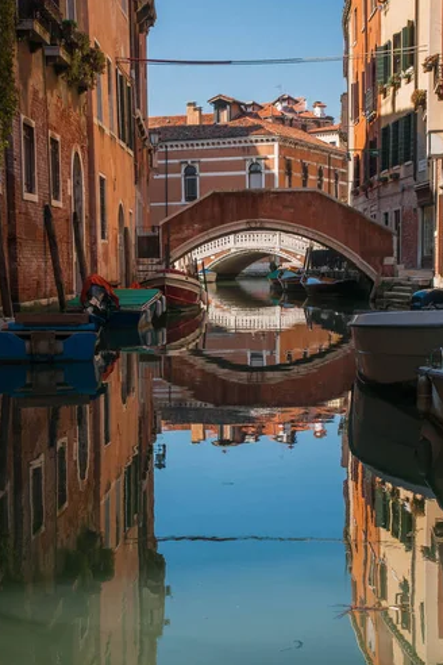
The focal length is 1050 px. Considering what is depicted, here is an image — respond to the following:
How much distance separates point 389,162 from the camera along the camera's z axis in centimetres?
2616

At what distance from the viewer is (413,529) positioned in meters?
4.44

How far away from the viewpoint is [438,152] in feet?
56.8

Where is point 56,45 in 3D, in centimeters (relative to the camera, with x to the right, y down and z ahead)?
(-220, -381, 1400)

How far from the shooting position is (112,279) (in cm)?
1950

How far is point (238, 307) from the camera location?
24.9 m

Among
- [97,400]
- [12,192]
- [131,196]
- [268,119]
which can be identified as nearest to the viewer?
[97,400]

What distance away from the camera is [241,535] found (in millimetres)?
4374

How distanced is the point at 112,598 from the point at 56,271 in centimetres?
1037

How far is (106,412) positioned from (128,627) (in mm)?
4196

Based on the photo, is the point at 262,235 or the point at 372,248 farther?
the point at 262,235

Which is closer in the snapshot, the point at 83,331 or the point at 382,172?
the point at 83,331

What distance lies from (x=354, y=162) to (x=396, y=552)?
98.1ft

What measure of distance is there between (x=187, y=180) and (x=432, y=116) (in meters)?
28.1

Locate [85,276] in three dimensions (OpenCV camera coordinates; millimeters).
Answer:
(-2047, -845, 15788)

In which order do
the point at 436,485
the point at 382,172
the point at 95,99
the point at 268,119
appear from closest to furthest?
the point at 436,485 < the point at 95,99 < the point at 382,172 < the point at 268,119

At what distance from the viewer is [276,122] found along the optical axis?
5013 centimetres

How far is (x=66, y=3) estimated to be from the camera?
15618 mm

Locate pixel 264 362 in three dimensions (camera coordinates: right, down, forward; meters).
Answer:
(0.48, 0.34, 11.68)

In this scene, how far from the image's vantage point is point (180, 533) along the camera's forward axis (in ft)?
14.5

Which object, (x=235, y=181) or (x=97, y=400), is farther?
(x=235, y=181)

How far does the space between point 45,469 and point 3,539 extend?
1268mm

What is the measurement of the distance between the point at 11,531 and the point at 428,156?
47.3 feet
